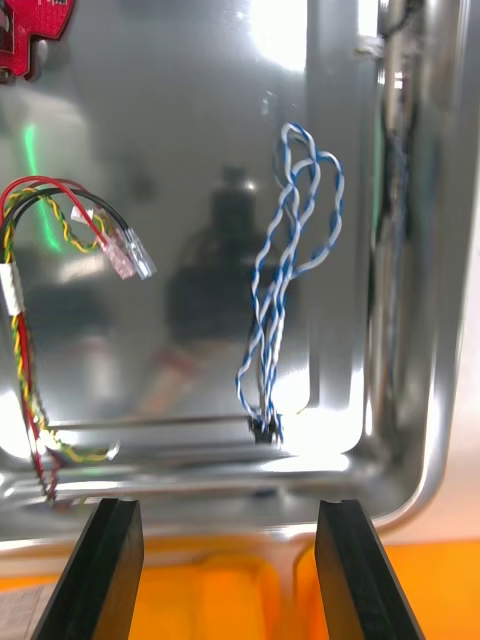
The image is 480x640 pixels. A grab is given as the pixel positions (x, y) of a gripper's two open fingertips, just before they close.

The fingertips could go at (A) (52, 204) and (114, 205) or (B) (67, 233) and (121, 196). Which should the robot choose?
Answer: B

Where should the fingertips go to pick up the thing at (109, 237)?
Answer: [[79, 254], [127, 208]]

